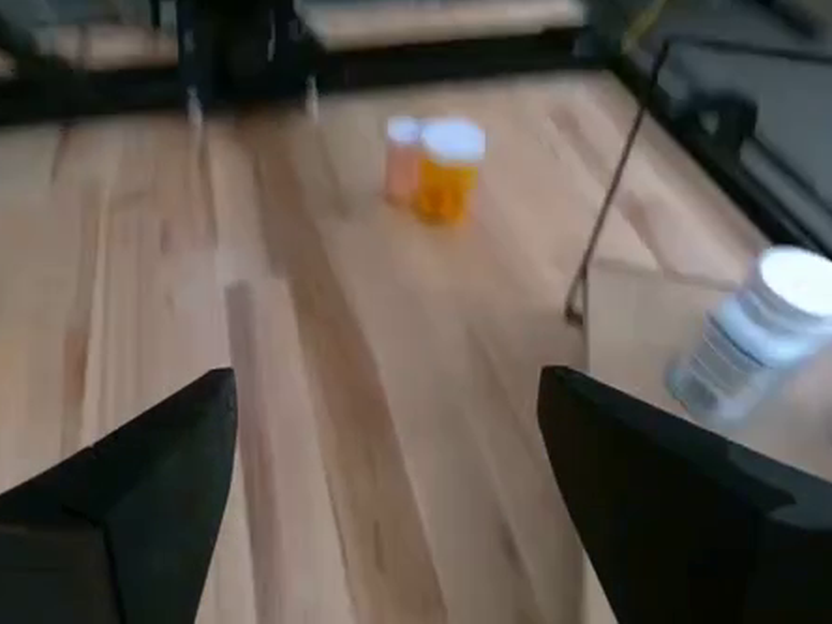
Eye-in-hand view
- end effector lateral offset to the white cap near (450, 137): right by 7 centimeters
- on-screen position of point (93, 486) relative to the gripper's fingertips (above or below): below
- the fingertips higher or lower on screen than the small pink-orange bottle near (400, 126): lower
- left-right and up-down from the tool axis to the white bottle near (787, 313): right by 17 centimeters, down by 4 centimeters
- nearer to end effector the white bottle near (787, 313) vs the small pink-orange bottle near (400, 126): the white bottle
